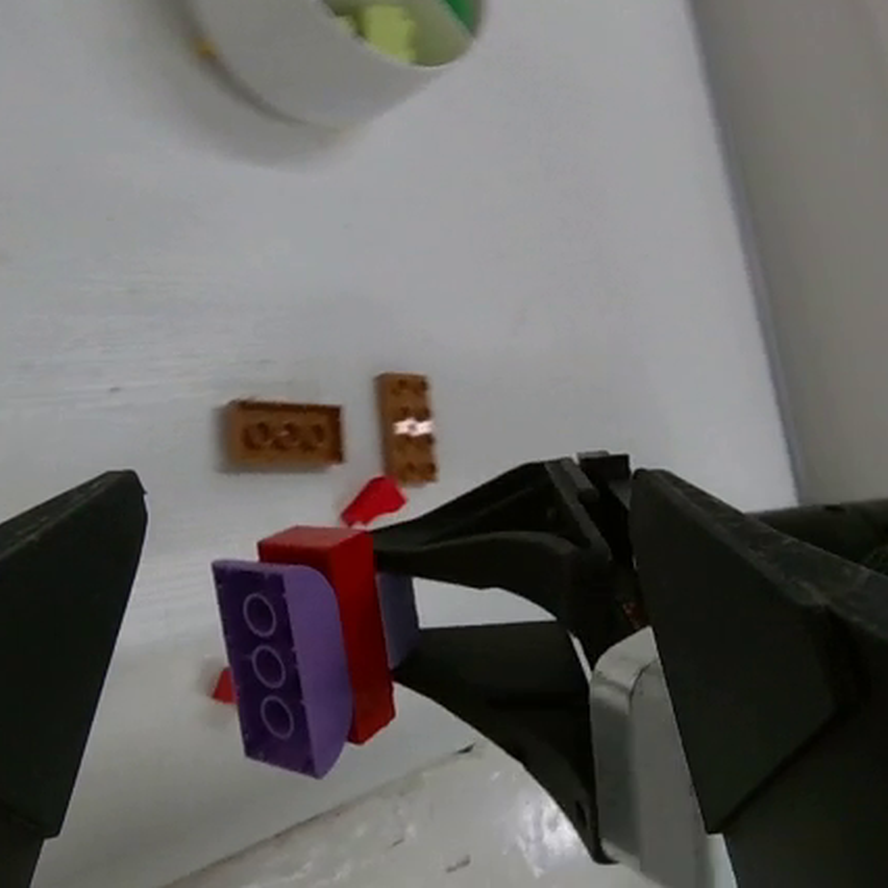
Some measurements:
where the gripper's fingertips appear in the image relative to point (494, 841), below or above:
above
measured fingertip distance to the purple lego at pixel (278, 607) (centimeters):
9.7
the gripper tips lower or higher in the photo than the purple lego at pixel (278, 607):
higher
